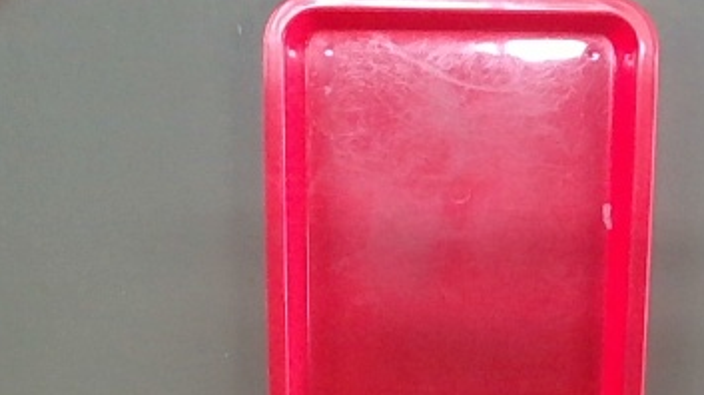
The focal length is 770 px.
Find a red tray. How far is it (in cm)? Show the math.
Location: (286, 252)
Opposite edges: (268, 230), (651, 230)
Size in pixels = 651 - 268 = 383 px
Physical size ≈ 26.5 cm
Distance from the camera = focal length · physical size / size in pixels = 770 · 26.5 / 383 = 53.3 cm
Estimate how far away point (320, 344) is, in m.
0.570
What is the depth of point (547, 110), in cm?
54.9
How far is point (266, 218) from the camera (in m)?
0.559
